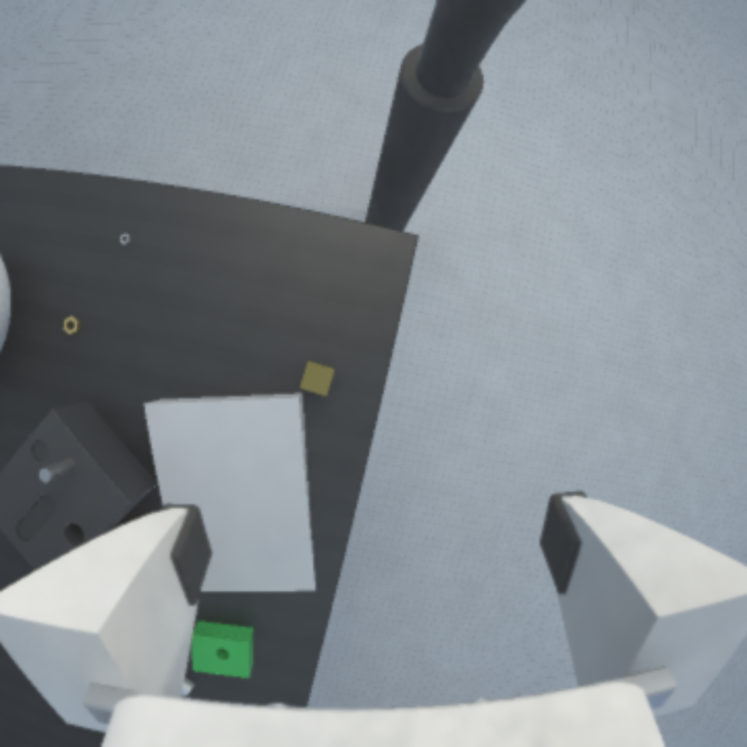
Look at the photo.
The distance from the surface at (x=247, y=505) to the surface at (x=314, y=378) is 5.4 inches.
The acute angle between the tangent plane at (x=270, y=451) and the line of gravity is 77°.
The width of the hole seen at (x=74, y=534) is 0.9 inches.
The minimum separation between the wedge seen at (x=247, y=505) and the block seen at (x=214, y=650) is 1.5 inches.
